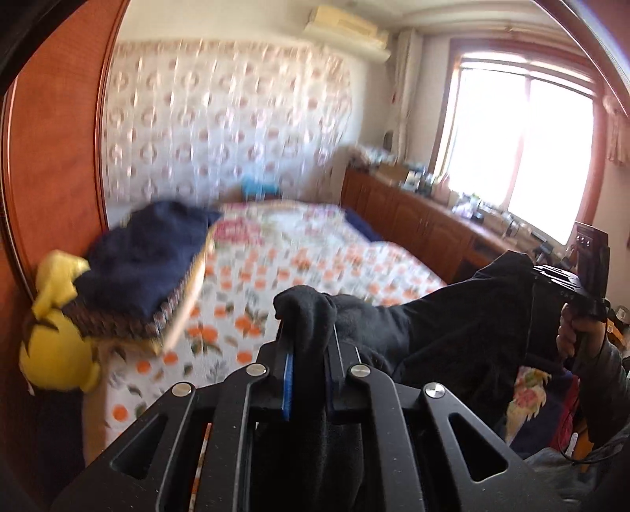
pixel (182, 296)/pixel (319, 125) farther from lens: Pixel (319, 125)
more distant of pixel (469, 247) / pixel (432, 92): Pixel (432, 92)
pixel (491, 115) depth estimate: 125 cm
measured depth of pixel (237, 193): 204 cm
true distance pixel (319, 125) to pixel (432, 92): 111 cm
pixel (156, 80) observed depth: 120 cm
